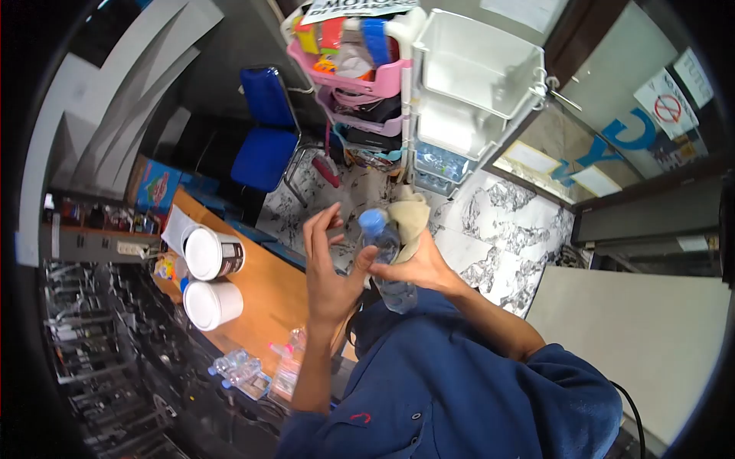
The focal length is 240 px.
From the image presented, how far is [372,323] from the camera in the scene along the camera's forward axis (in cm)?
54.4

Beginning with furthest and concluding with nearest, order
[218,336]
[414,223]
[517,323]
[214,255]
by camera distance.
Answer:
[218,336], [214,255], [517,323], [414,223]

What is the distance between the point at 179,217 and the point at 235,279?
0.57m

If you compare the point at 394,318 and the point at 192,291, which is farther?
the point at 192,291

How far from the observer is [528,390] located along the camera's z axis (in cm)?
18.7

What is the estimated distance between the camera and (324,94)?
0.88 m

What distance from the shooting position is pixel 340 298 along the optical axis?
30.7cm

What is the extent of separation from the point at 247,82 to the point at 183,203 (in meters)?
0.83

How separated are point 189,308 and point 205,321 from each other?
13.4 cm

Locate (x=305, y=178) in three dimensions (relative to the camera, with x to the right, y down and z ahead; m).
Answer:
(-0.586, -0.428, 1.812)

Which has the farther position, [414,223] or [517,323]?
[517,323]

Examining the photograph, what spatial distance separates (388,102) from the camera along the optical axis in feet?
2.95

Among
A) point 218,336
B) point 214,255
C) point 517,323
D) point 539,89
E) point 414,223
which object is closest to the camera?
point 414,223

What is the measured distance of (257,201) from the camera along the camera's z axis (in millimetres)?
1865

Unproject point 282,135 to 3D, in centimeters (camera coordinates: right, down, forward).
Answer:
(-63.0, -63.0, 136.9)

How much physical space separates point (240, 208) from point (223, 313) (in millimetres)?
1459

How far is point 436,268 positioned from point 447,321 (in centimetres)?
18.0

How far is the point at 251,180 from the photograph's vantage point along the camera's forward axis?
134.7cm

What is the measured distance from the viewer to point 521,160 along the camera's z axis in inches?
46.00

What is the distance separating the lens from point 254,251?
87.4 centimetres

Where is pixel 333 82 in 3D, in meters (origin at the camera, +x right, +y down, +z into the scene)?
(-0.151, -0.501, 0.671)

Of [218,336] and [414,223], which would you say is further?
[218,336]

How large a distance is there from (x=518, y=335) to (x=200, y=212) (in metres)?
1.40
